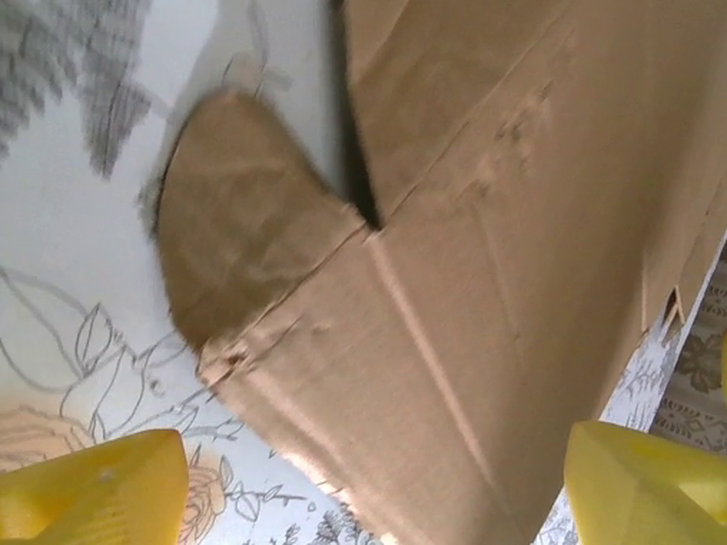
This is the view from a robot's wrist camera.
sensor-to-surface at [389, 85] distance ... 12.4 centimetres
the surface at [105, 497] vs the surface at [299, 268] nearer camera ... The surface at [105, 497]
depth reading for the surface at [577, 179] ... 20.7 centimetres
